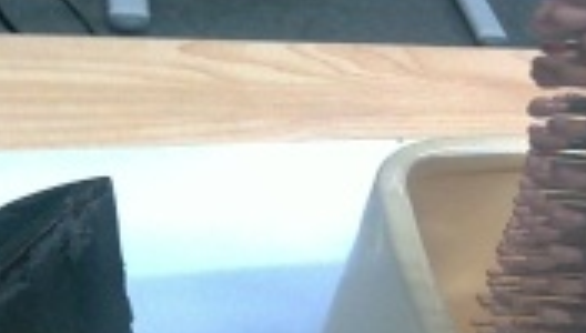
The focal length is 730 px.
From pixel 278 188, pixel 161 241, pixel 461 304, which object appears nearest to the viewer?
pixel 461 304

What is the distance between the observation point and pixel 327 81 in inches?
14.41

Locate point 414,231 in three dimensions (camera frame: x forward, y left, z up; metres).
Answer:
(0.129, -0.022, -0.012)

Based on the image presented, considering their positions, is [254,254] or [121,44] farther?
[121,44]

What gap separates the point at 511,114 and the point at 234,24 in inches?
43.20

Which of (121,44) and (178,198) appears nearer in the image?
(178,198)

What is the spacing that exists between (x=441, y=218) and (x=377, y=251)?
0.112 feet

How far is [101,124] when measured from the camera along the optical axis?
32.0 cm

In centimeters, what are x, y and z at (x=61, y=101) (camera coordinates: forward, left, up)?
(32.6, 9.6, 2.7)

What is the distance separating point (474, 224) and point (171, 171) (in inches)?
5.72

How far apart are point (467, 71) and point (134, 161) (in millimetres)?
199

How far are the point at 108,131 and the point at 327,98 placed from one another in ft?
0.335

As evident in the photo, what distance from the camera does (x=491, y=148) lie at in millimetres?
152

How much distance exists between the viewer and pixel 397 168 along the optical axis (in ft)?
0.464

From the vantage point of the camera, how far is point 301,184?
28.9cm

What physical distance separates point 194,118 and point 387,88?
10.0 cm

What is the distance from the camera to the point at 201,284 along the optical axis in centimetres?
24.9

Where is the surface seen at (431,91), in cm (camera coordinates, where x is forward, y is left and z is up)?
(37.4, -7.3, 3.9)

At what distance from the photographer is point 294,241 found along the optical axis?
0.268 m

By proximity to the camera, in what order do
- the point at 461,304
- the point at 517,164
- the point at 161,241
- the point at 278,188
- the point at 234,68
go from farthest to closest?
the point at 234,68 → the point at 278,188 → the point at 161,241 → the point at 461,304 → the point at 517,164

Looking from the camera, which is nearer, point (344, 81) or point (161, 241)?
point (161, 241)

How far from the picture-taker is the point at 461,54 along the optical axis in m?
0.410

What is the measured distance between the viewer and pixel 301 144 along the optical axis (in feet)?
1.003
